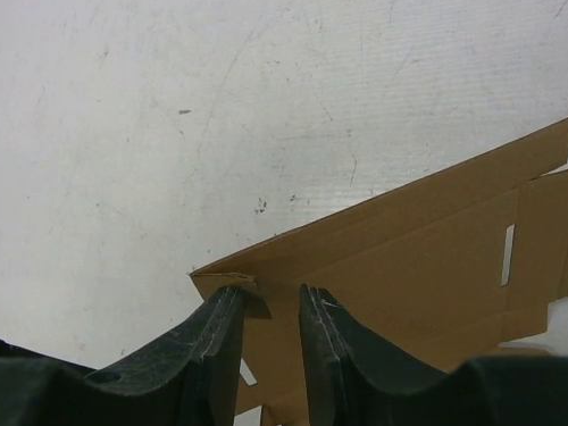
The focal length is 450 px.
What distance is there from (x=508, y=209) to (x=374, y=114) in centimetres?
13.4

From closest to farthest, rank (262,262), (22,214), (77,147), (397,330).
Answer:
1. (262,262)
2. (397,330)
3. (77,147)
4. (22,214)

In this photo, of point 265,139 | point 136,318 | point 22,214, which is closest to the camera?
point 265,139

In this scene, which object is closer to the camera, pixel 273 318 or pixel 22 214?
pixel 273 318

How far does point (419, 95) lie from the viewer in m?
0.28

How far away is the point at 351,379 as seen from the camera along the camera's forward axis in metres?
0.07

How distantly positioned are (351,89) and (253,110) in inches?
3.00

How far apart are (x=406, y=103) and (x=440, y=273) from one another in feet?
0.43

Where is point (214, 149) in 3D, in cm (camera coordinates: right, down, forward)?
(-5.5, -4.9, 34.9)

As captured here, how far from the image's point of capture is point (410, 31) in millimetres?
284

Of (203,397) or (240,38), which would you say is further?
(240,38)

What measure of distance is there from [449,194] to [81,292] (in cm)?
35.5

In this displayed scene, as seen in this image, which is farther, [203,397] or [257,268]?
[257,268]

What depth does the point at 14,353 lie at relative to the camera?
147mm

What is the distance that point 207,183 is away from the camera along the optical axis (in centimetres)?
34.8

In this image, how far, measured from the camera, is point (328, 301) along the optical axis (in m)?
0.12

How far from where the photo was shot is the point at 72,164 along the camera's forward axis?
1.411 ft

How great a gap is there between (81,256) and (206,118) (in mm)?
180

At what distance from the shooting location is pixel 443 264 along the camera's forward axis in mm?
184

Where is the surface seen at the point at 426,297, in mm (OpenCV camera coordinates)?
(61, 36, 193)

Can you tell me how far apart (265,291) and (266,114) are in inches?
7.52

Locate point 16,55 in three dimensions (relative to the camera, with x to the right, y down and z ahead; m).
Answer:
(-0.303, -0.179, 0.498)

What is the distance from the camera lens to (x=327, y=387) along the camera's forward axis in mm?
85
